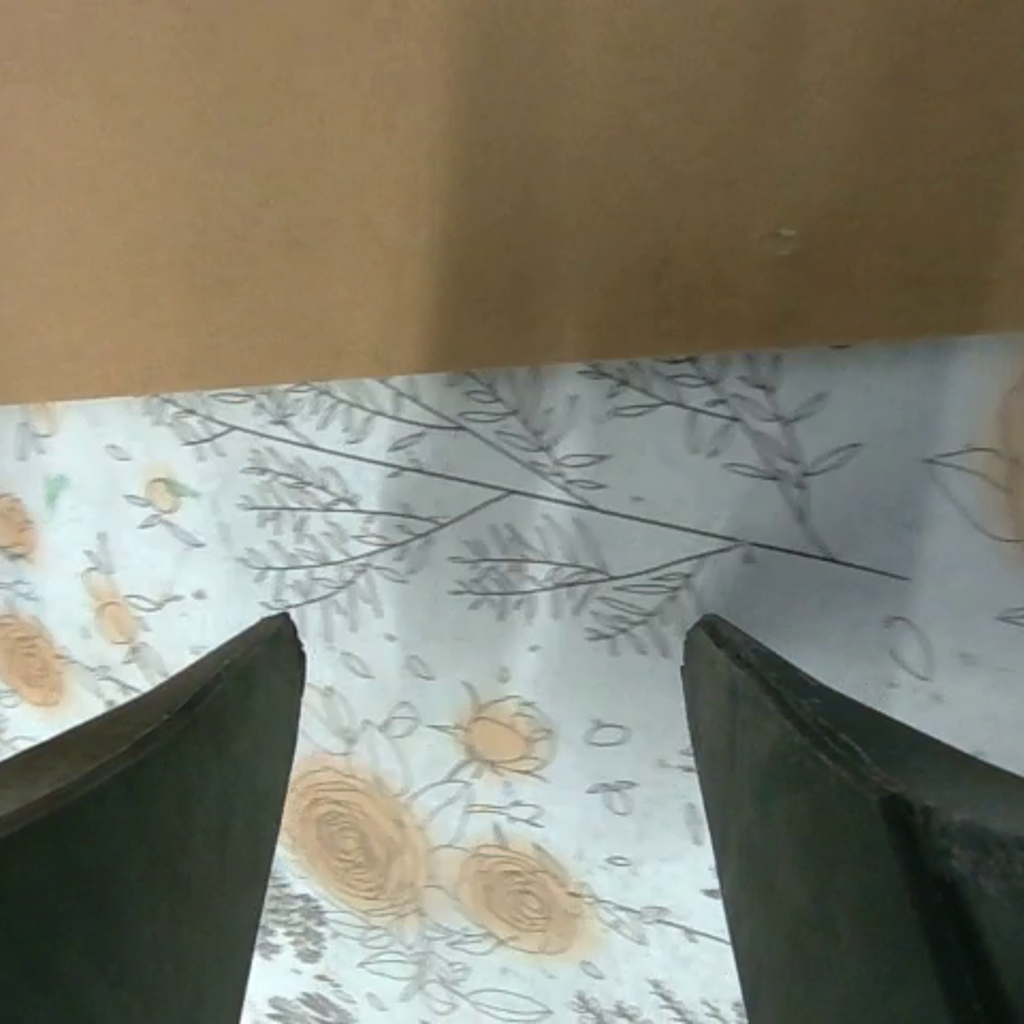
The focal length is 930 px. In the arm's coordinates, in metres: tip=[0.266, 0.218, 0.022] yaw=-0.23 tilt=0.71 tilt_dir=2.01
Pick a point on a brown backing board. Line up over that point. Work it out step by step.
Brown backing board: pixel (201, 193)
Where the gripper would land: (539, 594)
Offset right in the picture: about -0.067 m
Offset up in the picture: about 0.068 m
Picture right, in the arm's axes = (cos(yaw), sin(yaw)) = (cos(-0.23), sin(-0.23)) = (0.974, -0.228)
Picture up, in the arm's axes = (-sin(yaw), cos(yaw)) = (0.228, 0.974)
Move = offset right * picture right + offset up * picture up = -0.067 * (0.974, -0.228) + 0.068 * (0.228, 0.974) = (-0.050, 0.082) m
Target = tip + move = (0.266, 0.218) + (-0.050, 0.082) = (0.216, 0.300) m
Length of the move = sqrt((-0.050)^2 + 0.082^2) = 0.096 m
Lined up before the move (within 0.02 m)? 0.096 >= 0.02, so no
